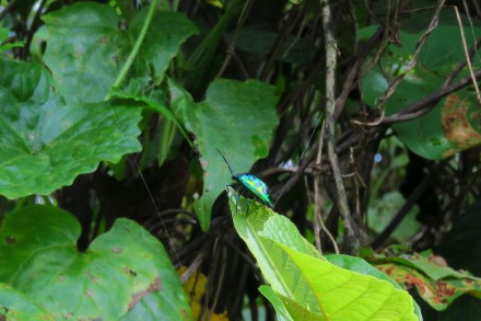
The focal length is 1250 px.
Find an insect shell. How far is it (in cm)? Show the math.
Pixel: (254, 187)
Endpoints: (237, 173), (272, 206)
Span in pixels = √((272 − 237)² + (206 − 173)²) = 48 px
Actual span ≈ 1.4 cm
Distance from the camera = focal length × actual span ÷ span in pixels = 1250 × 1.4 ÷ 48 = 36.5 cm
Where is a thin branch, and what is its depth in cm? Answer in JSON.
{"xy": [330, 128], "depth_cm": 42.5}
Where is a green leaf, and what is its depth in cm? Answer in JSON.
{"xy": [15, 137], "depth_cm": 40.6}
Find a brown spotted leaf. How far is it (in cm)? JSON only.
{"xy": [103, 295], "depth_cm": 37.7}
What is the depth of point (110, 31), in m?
0.45
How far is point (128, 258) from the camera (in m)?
0.40
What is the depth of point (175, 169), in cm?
47.4
